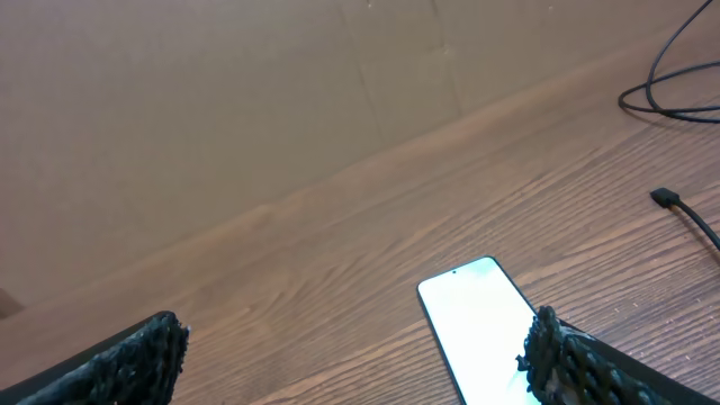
> Would the gripper still be short of the smartphone seen at (478, 309) after advancing 23 cm in the direction it points?
nope
> Is the smartphone seen at (478, 309) further left than the gripper is?
nope
